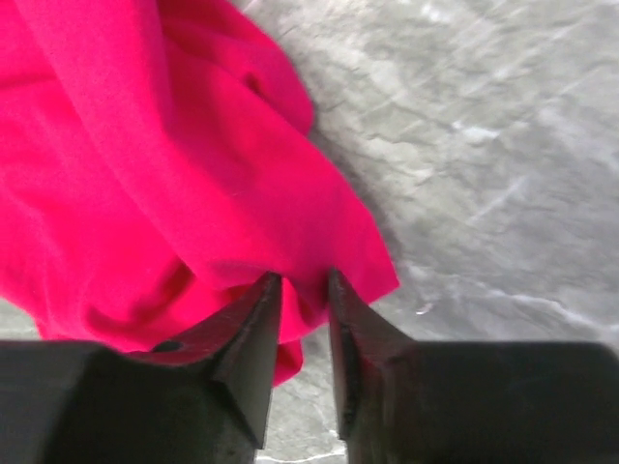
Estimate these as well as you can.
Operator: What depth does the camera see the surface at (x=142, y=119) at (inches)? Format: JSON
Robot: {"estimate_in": 4.6}
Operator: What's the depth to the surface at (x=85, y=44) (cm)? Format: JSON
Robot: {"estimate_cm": 11.5}
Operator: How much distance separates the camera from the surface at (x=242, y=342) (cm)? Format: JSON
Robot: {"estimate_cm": 7.9}
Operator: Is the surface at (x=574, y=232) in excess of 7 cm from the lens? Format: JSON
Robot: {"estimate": true}
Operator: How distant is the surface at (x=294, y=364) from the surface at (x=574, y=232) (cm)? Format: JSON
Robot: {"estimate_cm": 13.6}
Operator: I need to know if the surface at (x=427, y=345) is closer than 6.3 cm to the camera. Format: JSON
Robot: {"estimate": true}
